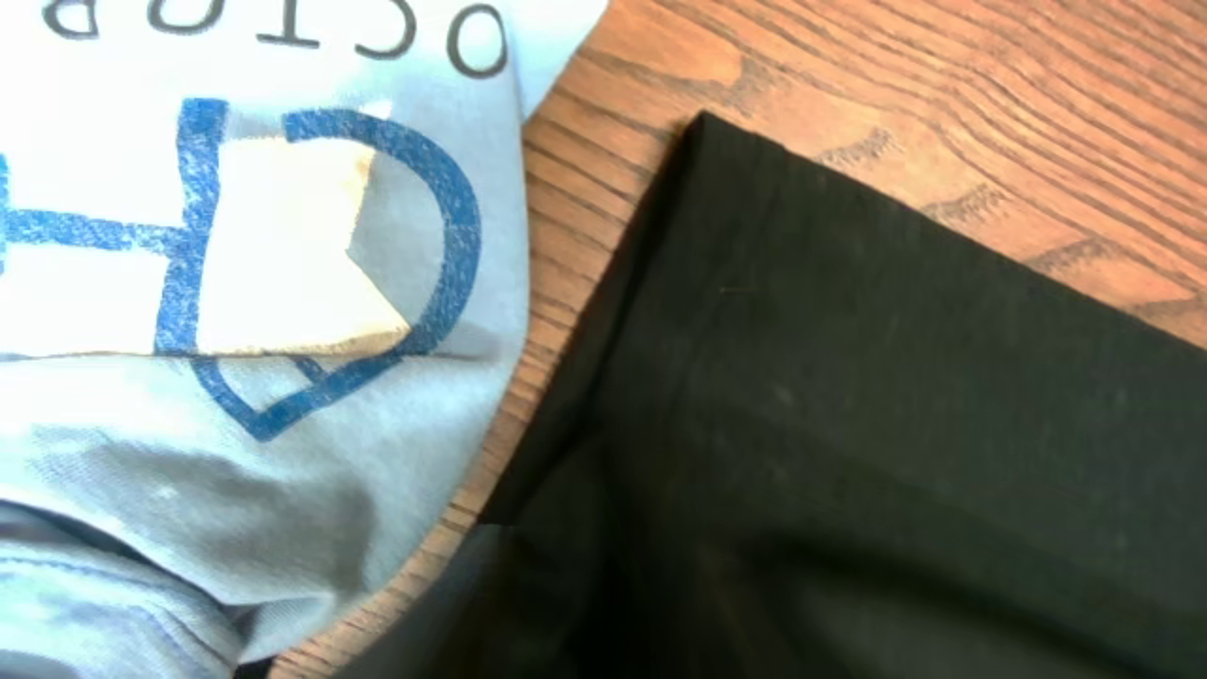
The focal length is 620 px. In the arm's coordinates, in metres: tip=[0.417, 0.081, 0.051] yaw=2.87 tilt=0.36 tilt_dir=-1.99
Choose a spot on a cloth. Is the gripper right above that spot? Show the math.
Cloth: pixel (261, 170)
Where the gripper would land: (589, 454)
Error right in the image: about -0.064 m
Error up in the image: about 0.063 m
Image right, in the arm's axes = (cos(yaw), sin(yaw)) = (cos(2.87), sin(2.87)) = (-0.963, 0.268)
Image up, in the arm's axes = (-sin(yaw), cos(yaw)) = (-0.268, -0.963)
Move = error right * image right + error up * image up = -0.064 * (-0.963, 0.268) + 0.063 * (-0.268, -0.963) = (0.045, -0.078) m
Target = tip + move = (0.417, 0.081) + (0.045, -0.078) = (0.462, 0.003) m
Length of the move = sqrt(0.045^2 + (-0.078)^2) = 0.090 m
Lined up (within 0.02 m)? 0.090 >= 0.02, so no
